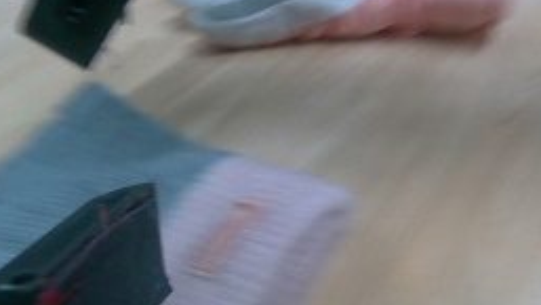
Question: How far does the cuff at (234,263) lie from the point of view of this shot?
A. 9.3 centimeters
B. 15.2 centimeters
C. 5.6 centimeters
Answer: B

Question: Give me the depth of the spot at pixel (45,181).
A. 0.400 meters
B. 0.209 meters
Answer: B

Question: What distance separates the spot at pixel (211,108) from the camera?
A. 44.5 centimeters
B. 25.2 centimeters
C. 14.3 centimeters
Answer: B

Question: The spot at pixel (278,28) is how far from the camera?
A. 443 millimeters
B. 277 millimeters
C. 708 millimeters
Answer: B

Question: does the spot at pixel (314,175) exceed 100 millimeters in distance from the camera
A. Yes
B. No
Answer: A

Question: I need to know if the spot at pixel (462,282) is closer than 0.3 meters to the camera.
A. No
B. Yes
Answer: B

